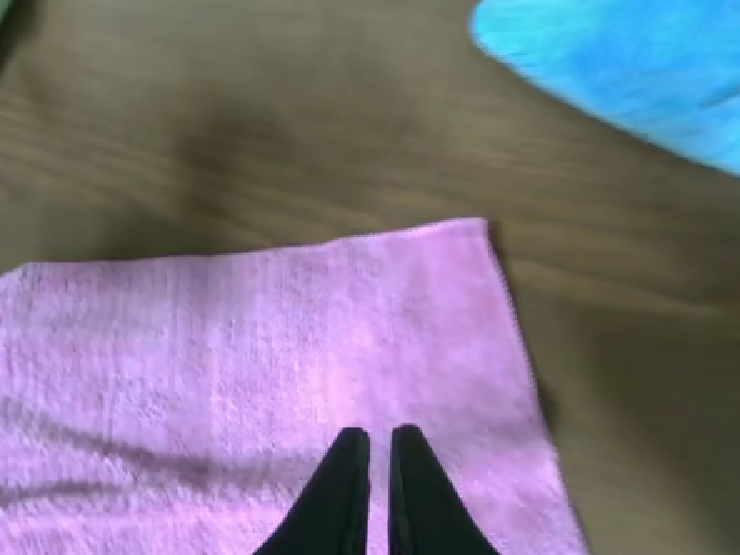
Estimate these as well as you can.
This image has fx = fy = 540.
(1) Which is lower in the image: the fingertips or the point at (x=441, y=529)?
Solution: the point at (x=441, y=529)
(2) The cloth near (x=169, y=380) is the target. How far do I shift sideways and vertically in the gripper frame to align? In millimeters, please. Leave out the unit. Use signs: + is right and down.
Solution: -112, 102
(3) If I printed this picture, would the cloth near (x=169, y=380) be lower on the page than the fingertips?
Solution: no
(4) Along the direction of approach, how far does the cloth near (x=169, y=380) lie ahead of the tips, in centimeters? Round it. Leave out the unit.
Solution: 17
